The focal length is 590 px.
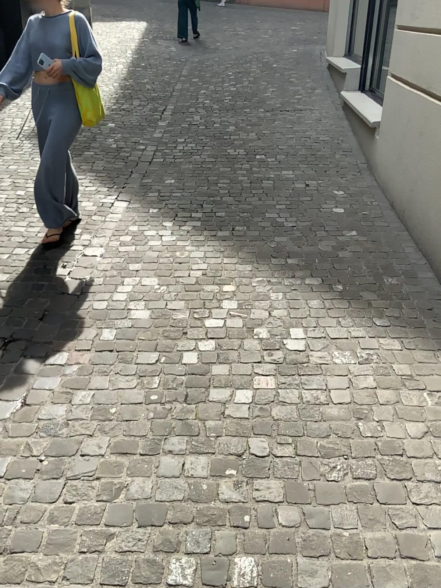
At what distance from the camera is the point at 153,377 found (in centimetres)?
259

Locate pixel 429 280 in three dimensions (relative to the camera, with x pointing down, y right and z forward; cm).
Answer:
(-8, 124, 345)

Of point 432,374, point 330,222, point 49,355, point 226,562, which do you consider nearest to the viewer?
point 226,562

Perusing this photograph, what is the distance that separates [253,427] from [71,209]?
2258 mm

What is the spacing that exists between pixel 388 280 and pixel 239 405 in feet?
4.85

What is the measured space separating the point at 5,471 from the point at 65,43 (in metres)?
2.72

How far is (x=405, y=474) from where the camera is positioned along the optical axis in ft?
6.65

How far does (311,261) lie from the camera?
371 cm

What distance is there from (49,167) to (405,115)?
2.61m

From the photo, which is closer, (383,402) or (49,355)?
(383,402)

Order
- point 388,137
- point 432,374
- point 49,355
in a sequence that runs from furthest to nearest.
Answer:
point 388,137, point 49,355, point 432,374

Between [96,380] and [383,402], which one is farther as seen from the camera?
[96,380]

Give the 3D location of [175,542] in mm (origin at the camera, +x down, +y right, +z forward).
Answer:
(760, -135, 1786)

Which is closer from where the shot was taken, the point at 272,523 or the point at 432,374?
the point at 272,523

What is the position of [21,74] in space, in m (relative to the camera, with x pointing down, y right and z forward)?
(-1.38, -1.25, 3.76)

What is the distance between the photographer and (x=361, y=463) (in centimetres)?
208

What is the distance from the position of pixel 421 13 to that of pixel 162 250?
2.45m

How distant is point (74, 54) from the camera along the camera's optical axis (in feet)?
12.3

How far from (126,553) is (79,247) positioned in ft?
8.44

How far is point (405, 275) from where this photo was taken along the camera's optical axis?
3513 mm

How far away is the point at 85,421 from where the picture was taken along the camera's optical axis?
2.31m

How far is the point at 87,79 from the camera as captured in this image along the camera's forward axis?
380cm

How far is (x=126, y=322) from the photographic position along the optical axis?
305cm
